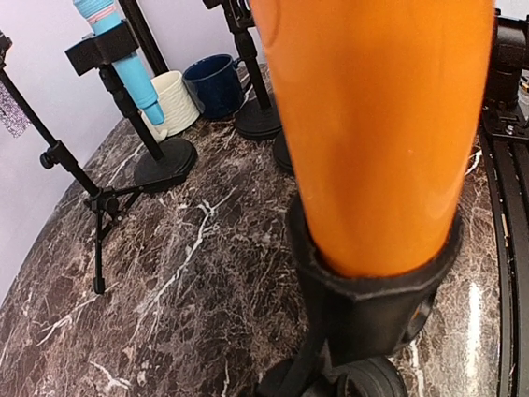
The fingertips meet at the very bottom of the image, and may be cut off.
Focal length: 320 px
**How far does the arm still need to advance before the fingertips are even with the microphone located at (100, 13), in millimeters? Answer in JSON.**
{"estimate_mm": 260}

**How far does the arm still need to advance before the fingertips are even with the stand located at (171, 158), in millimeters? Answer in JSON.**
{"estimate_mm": 389}

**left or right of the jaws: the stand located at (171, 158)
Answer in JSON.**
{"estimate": "left"}

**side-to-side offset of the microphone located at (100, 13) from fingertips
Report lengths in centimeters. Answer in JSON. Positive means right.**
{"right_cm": -21.2}

